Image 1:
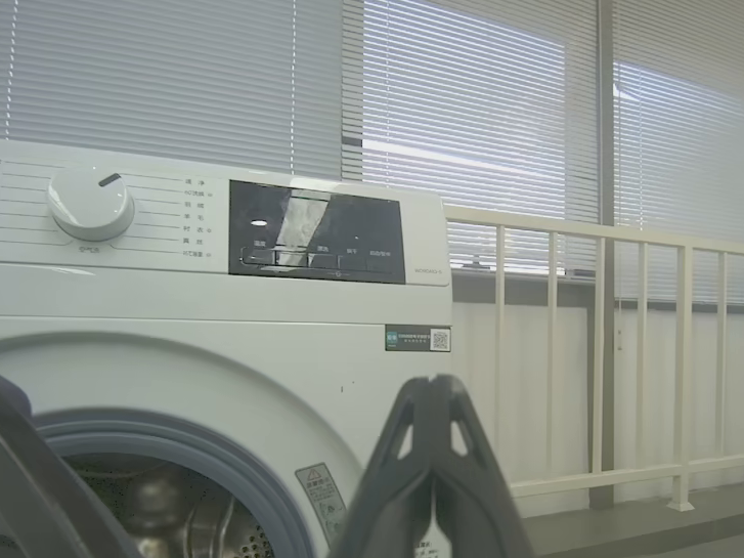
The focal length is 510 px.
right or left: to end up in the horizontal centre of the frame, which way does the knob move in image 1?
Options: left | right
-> right
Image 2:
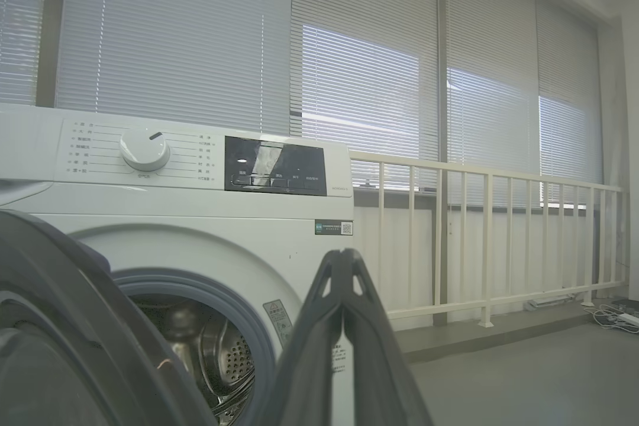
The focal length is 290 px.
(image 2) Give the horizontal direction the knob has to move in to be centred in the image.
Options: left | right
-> right
